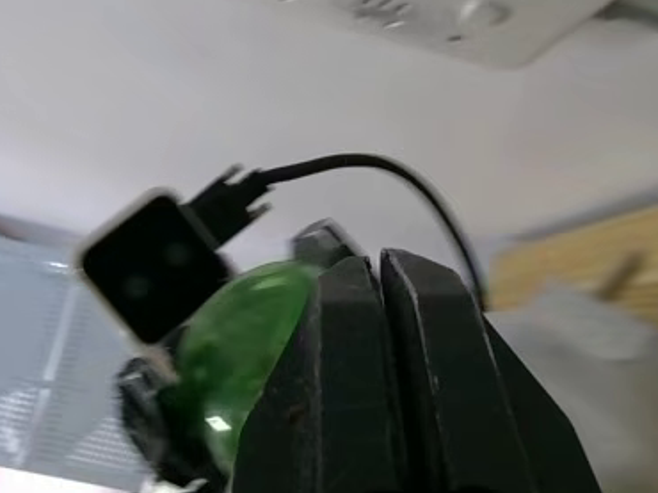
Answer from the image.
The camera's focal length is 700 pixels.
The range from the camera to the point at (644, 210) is 49 centimetres.
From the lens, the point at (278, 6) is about 26 centimetres away.
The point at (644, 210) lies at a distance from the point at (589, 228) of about 7 centimetres.
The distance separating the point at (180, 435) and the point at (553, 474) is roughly 15 centimetres.
